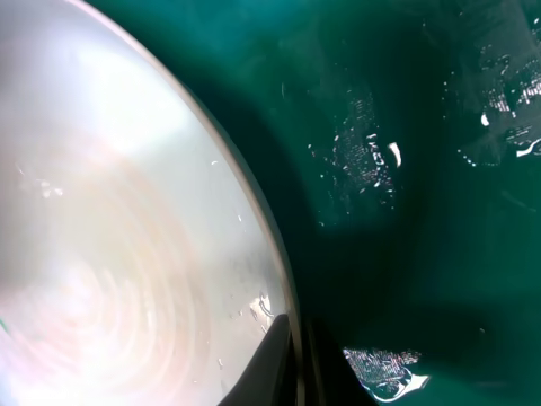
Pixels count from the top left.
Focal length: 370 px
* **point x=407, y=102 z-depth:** 3.1 inches
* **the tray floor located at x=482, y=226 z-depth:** 3.0 inches
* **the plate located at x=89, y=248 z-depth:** 4.8 inches
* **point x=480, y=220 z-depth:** 3.0 inches
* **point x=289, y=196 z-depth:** 3.7 inches
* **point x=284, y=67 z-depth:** 3.4 inches
